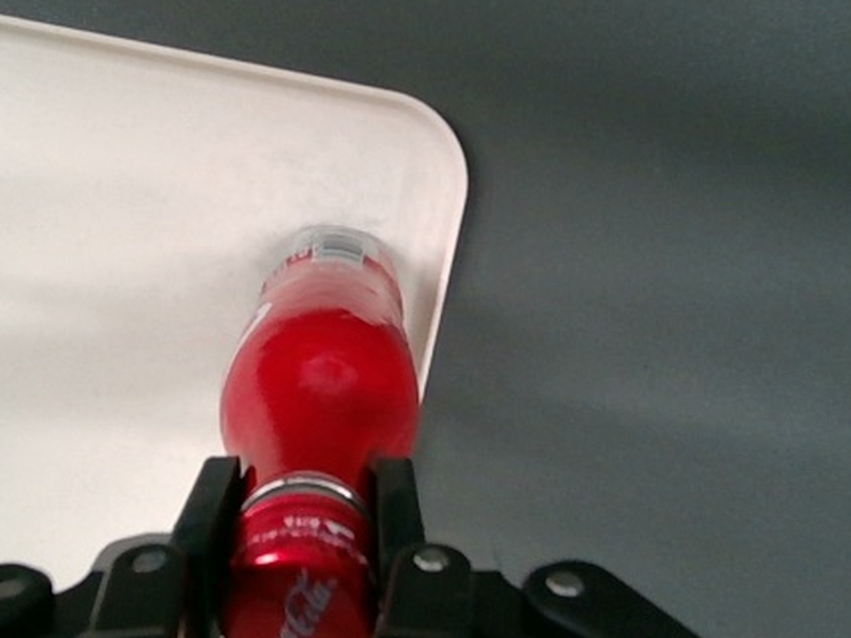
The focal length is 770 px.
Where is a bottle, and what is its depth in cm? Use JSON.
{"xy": [321, 397], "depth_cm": 15.8}
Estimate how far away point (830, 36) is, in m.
0.288
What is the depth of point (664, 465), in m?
0.311
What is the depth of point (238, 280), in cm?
30.1
